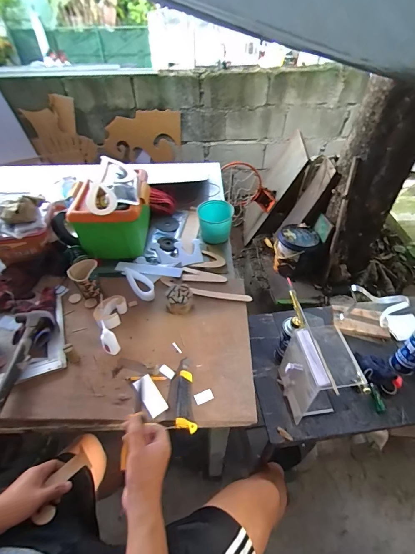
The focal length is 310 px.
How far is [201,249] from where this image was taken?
1.044 m

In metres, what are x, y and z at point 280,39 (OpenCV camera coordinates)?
(0.248, -0.805, 1.036)

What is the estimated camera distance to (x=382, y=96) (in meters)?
1.335

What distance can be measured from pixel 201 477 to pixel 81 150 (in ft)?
6.480

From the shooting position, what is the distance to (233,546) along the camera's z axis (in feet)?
1.772

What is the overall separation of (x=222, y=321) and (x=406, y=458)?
1134mm

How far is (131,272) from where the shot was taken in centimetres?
92.8

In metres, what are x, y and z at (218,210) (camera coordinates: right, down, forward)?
(0.038, -0.222, 1.024)

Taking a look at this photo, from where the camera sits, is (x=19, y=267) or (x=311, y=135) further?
(x=311, y=135)

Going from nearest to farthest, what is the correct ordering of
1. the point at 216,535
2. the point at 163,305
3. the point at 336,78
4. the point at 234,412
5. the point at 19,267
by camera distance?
the point at 216,535
the point at 234,412
the point at 163,305
the point at 19,267
the point at 336,78

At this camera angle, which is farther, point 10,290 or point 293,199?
point 293,199

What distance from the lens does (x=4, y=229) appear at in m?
0.905

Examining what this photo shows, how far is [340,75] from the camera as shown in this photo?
1.850 metres

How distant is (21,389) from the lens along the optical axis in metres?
0.697

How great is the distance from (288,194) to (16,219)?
1.541m

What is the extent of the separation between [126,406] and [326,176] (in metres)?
1.507

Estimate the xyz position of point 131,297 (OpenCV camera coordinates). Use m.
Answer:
(-0.227, 0.062, 0.912)

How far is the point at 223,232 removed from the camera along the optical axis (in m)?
1.011

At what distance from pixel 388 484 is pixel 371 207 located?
1236mm

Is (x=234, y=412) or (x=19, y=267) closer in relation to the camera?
(x=234, y=412)

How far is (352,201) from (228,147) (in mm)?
973

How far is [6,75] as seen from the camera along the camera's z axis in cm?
165.6

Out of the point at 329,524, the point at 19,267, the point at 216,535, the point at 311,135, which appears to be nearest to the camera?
the point at 216,535
